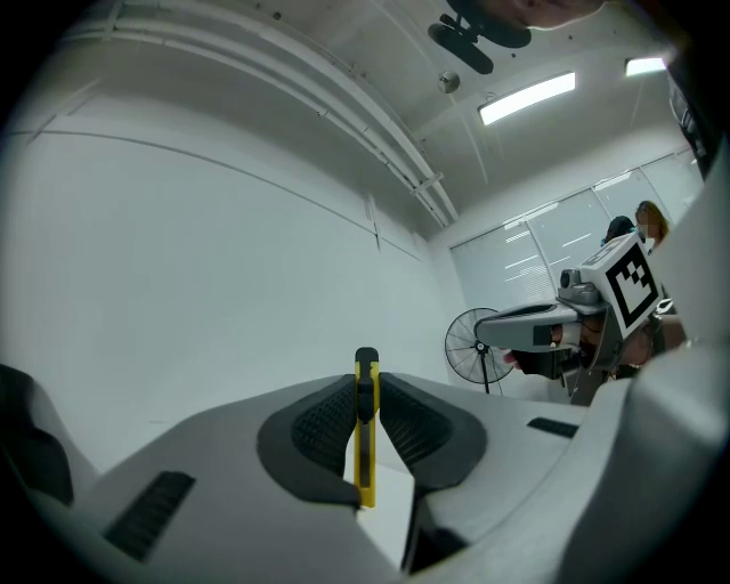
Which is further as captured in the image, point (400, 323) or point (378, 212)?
point (378, 212)

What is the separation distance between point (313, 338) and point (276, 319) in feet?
0.591

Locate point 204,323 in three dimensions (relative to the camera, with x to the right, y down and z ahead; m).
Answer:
(-0.524, 0.105, 0.443)

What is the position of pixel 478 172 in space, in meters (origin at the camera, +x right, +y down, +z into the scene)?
(1.624, -1.688, 1.878)

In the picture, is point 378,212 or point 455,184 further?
point 455,184

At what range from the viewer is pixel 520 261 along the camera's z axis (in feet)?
5.094

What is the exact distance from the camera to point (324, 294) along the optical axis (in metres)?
0.850

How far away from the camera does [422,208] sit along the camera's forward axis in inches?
96.76

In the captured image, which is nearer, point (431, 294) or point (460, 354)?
point (460, 354)

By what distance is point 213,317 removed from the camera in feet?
1.547

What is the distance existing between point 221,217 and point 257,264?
10.25 inches

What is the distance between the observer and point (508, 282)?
1.637m

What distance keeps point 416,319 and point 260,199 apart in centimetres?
141.5

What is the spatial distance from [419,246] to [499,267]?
1006 mm

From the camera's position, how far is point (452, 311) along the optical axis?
2.008 meters

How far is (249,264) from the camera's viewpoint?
2.024 ft

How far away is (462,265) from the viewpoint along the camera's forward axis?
79.36 inches

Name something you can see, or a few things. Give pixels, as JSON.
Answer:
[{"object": "slim yellow utility knife", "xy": [363, 456]}]
